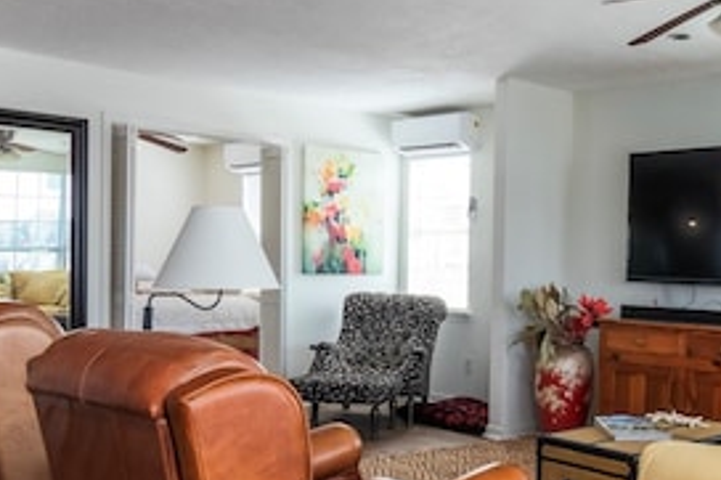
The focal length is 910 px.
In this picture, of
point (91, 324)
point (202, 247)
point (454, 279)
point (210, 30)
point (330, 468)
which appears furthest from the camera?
point (454, 279)

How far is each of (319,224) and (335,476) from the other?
4245 mm

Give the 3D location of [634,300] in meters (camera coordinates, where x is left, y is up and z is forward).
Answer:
(-1.83, -0.41, 5.82)

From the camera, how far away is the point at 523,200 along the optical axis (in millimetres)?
5921

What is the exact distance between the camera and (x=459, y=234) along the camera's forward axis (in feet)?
23.7

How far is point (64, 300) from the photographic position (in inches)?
237

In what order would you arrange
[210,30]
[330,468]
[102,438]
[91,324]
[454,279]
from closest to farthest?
[102,438], [330,468], [210,30], [91,324], [454,279]

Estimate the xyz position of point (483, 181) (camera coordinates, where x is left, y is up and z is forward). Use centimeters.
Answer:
(-96, 45, 688)

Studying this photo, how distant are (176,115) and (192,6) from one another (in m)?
2.01

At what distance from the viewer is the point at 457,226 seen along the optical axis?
7.23 meters

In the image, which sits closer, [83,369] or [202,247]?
[83,369]

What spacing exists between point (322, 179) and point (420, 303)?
139cm

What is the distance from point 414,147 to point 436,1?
3094 mm

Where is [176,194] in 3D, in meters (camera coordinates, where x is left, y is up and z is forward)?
(2.08, 0.53, 11.25)

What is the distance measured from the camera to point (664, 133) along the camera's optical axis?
223 inches

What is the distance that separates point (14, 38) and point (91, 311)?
5.61 feet

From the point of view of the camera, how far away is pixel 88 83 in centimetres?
615

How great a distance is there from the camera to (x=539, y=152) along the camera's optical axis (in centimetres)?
603

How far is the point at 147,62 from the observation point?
5939 mm

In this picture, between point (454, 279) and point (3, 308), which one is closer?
point (3, 308)

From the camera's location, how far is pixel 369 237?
24.6ft

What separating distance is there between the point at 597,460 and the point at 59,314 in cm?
380

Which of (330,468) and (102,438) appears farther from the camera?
(330,468)
